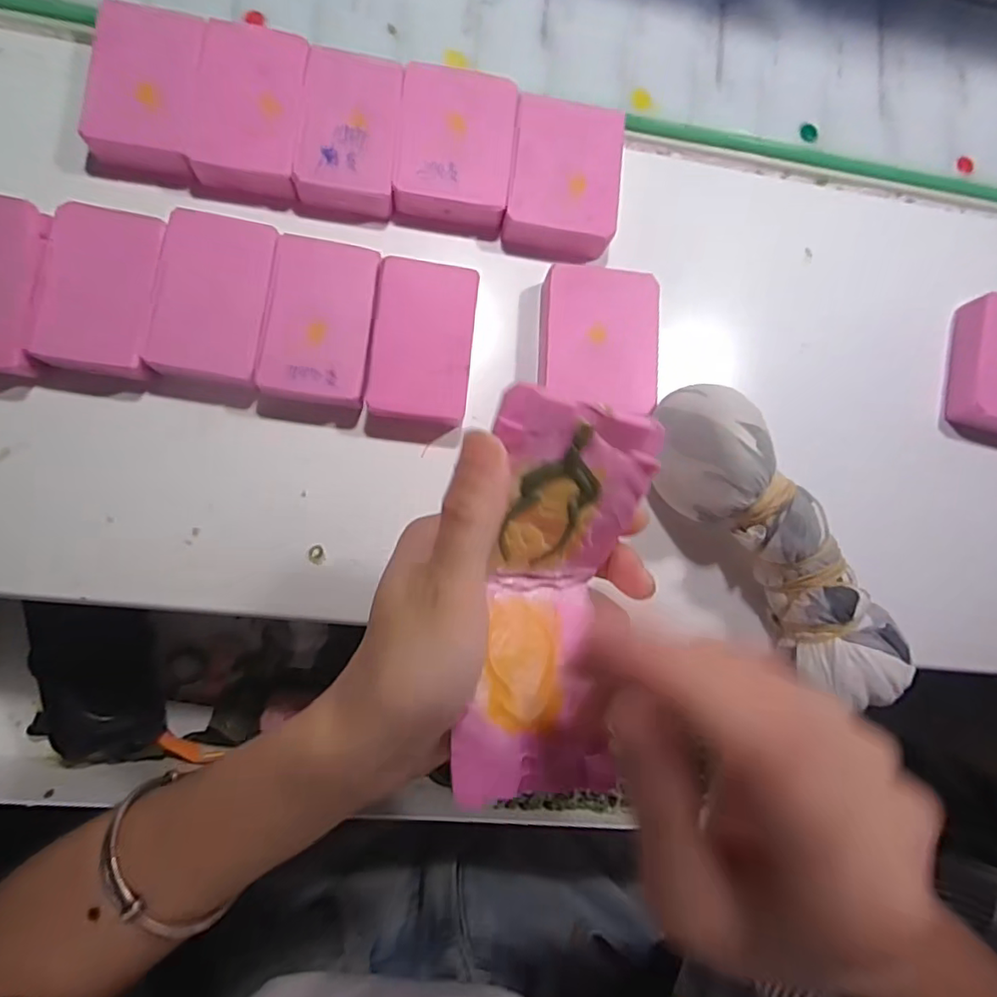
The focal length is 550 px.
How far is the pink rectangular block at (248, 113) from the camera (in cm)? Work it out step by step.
Endpoints: (256, 25), (239, 200)
True size: about 8.0 cm
Size in the image = sqrt((256 - 239)^2 + (200 - 25)^2) = 176 px
Distance from the camera = focal length * true size / size in the image = 550 * 8.0 / 176 = 25.0 cm
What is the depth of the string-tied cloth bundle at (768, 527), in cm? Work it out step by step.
Endpoints: (670, 392), (876, 707)
True size: about 17.0 cm
Size in the image = sqrt((876 - 670)^2 + (707 - 392)^2) = 376 px
Distance from the camera = focal length * true size / size in the image = 550 * 17.0 / 376 = 24.9 cm
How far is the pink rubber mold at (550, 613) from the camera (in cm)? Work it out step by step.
Endpoints: (539, 387), (480, 808)
True size: about 14.4 cm
Size in the image = sqrt((539 - 480)^2 + (808 - 387)^2) = 425 px
Distance from the camera = focal length * true size / size in the image = 550 * 14.4 / 425 = 18.6 cm
